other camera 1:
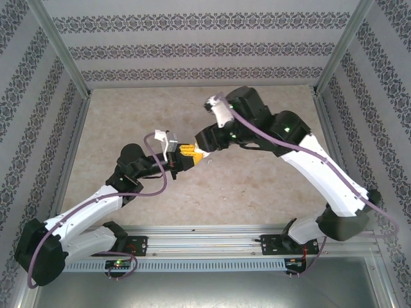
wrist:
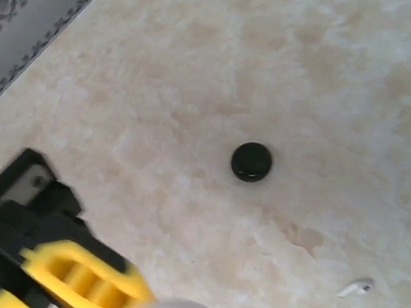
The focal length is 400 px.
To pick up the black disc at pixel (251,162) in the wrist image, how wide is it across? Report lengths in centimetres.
5
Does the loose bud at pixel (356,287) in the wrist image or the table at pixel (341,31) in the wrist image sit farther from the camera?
table
